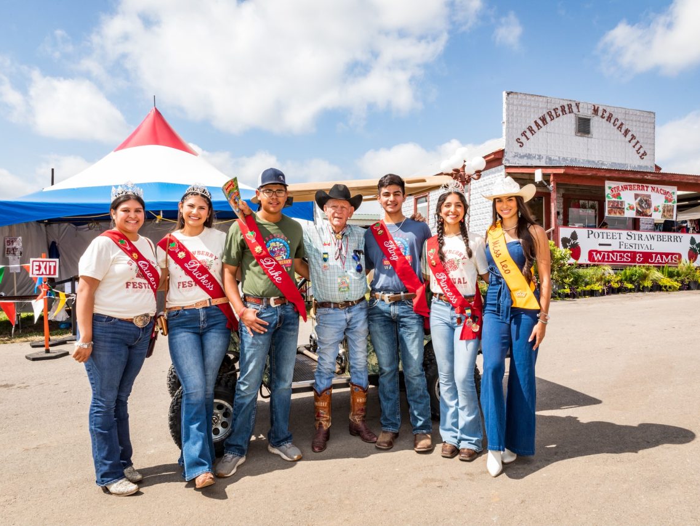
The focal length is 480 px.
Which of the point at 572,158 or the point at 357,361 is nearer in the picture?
the point at 357,361

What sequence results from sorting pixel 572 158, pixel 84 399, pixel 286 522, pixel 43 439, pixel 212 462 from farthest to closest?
pixel 572 158 → pixel 84 399 → pixel 43 439 → pixel 212 462 → pixel 286 522

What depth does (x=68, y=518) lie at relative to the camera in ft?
8.87

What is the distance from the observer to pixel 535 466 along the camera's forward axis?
10.5ft

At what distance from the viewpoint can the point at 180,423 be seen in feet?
11.1

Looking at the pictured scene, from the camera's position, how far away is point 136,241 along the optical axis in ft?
10.3

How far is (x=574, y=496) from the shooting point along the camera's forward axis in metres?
2.77

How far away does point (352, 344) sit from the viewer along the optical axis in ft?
12.1

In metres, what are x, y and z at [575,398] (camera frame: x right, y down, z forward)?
(2.18, 1.31, 4.63)

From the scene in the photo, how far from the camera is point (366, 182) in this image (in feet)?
13.7

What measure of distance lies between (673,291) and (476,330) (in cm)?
1283

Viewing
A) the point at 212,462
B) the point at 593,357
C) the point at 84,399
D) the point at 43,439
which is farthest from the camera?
the point at 593,357

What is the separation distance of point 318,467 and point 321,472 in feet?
0.28

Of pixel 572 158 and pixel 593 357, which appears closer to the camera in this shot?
pixel 593 357

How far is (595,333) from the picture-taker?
780 centimetres

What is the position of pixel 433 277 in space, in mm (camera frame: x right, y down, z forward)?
(609, 104, 3521)

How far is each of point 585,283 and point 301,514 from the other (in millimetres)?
12075

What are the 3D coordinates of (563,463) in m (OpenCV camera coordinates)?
(1.43, 1.35, 3.23)

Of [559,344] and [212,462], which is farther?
[559,344]

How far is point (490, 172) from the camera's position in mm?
16513

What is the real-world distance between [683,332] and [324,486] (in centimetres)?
694

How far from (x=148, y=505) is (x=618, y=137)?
19628 millimetres

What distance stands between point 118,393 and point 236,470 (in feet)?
3.04
